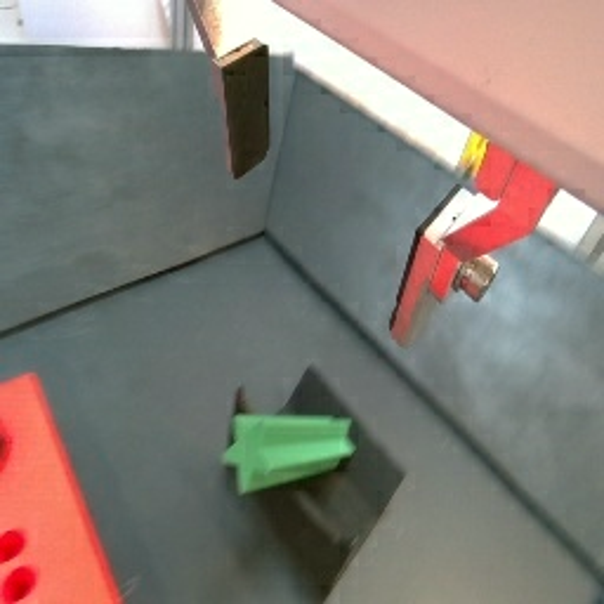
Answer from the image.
Which is the far one, the spot at (147, 494) or the spot at (569, 359)? Answer: the spot at (569, 359)
Please tell me the depth of the spot at (345, 475) as seen from the camera. Answer: about 34.4 centimeters
Find the distance between the spot at (312, 41) and the camera. Answer: about 66.9 centimeters
need distance the spot at (329, 312) to the spot at (76, 149) Answer: about 33.1 centimeters
How far is the spot at (329, 312) beyond the spot at (83, 333) as seen from the camera? Answer: about 11.9 centimeters
